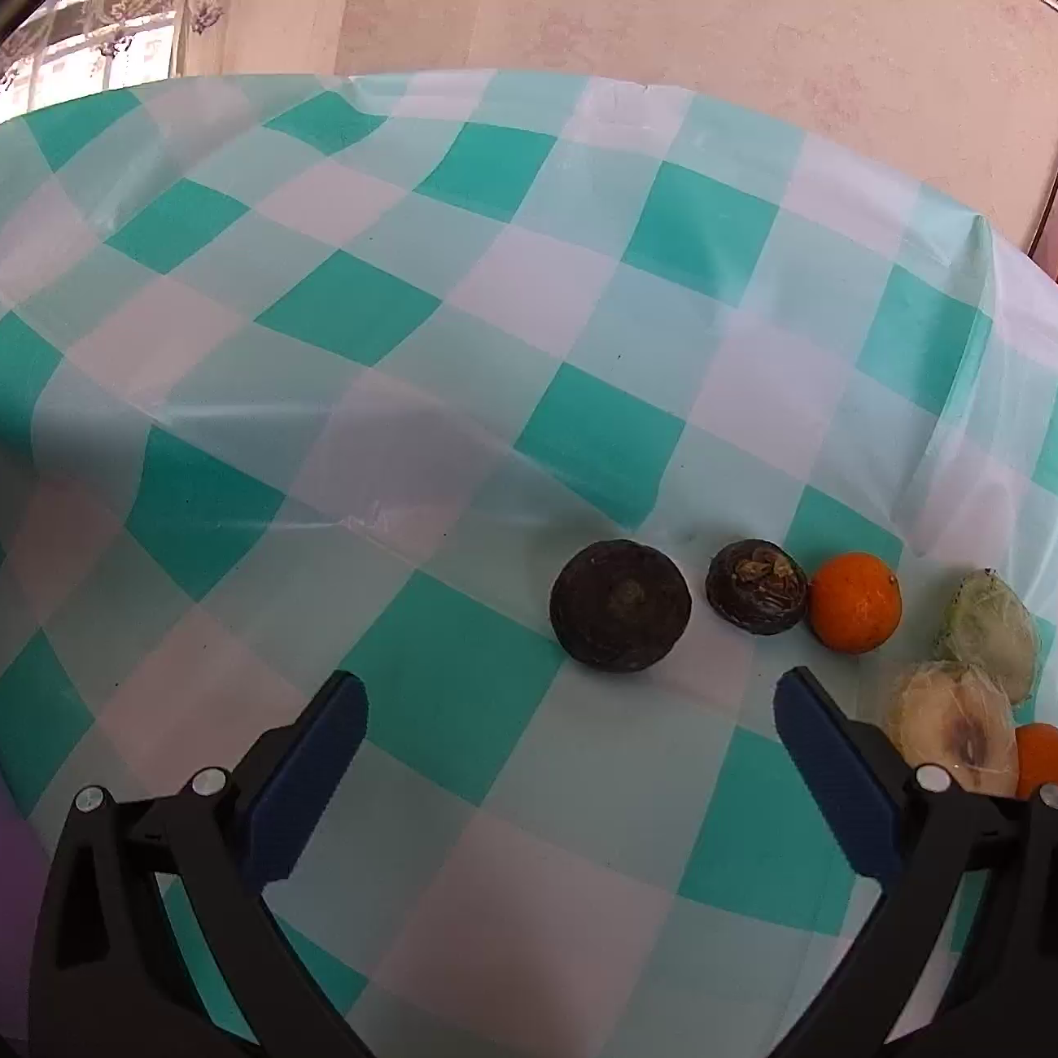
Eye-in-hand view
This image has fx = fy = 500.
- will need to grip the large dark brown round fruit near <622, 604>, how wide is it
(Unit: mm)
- roughly 40 millimeters
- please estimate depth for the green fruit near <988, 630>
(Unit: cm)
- roughly 14.6 centimeters
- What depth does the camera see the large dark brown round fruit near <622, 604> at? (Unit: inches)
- roughly 5.5 inches
